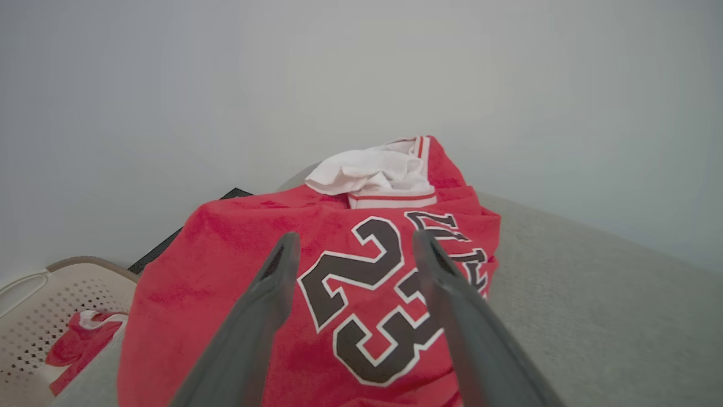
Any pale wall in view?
yes

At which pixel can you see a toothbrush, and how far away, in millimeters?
no toothbrush in view

